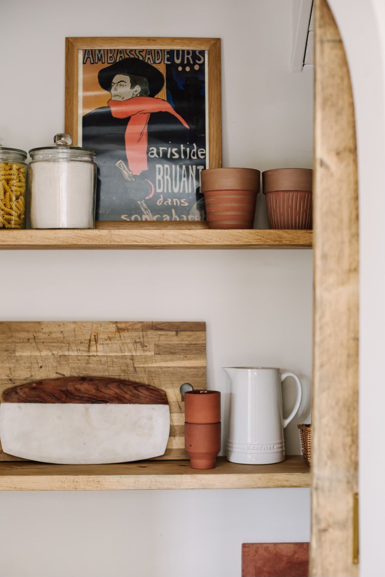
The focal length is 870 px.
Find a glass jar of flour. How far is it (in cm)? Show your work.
Position in the image: (62, 186)
Edges: (59, 133), (63, 227)
Apparent span = √((63 - 59)² + (227 - 133)²) = 94 px
True span ≈ 18.5 cm
Distance from the camera = focal length × true span / apparent span = 870 × 18.5 / 94 = 171.2 cm
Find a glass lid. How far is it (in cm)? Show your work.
Position in the image: (62, 150)
Edges: (30, 149), (93, 150)
Apparent span = √((93 - 30)² + (150 - 149)²) = 63 px
True span ≈ 12.4 cm
Distance from the camera = focal length × true span / apparent span = 870 × 12.4 / 63 = 171.2 cm
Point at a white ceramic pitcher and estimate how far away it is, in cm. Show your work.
Position in the image: (257, 415)
Edges: (255, 463), (261, 367)
Apparent span = √((261 - 255)² + (463 - 367)²) = 96 px
True span ≈ 19.4 cm
Distance from the camera = focal length × true span / apparent span = 870 × 19.4 / 96 = 175.8 cm
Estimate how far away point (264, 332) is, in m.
1.89
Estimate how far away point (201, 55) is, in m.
1.88
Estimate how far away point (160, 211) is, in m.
1.86
